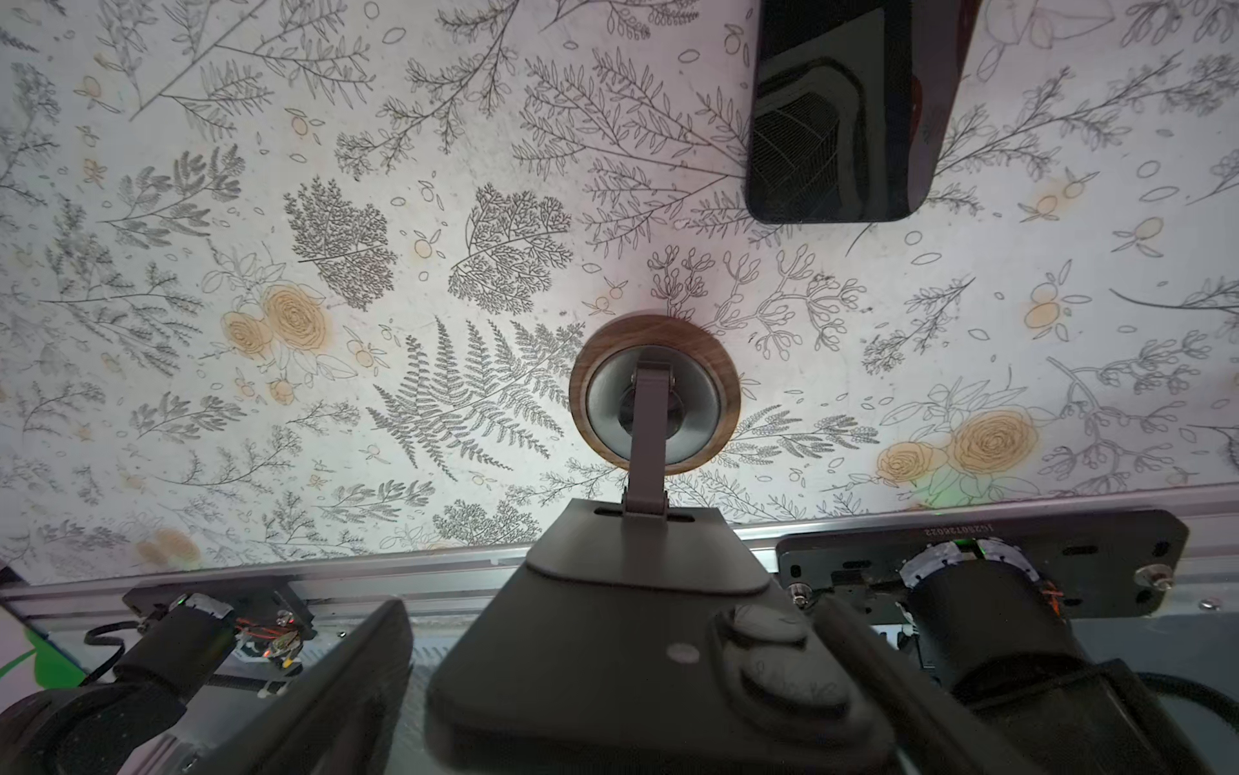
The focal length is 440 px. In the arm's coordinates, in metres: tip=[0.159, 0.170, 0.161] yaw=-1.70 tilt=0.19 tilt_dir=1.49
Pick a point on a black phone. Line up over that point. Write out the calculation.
Black phone: at (858, 62)
Spot straight below the gripper: (659, 352)
Offset right in the picture ≈ 0.066 m
Offset up in the picture ≈ 0.111 m
Picture right, in the arm's axes = (cos(yaw), sin(yaw)) = (cos(-1.70), sin(-1.70)) = (-0.129, -0.992)
Picture up, in the arm's axes = (-sin(yaw), cos(yaw)) = (0.992, -0.129)
Move = offset right · picture right + offset up · picture up = 0.066 · (-0.129, -0.992) + 0.111 · (0.992, -0.129) = (0.102, -0.080) m
Target = tip + move = (0.159, 0.170) + (0.102, -0.080) = (0.261, 0.090) m
Distance to move = √(0.102² + (-0.080)²) = 0.130 m
Lined up before moving (within 0.02 m)? 0.130 ≥ 0.02, so no
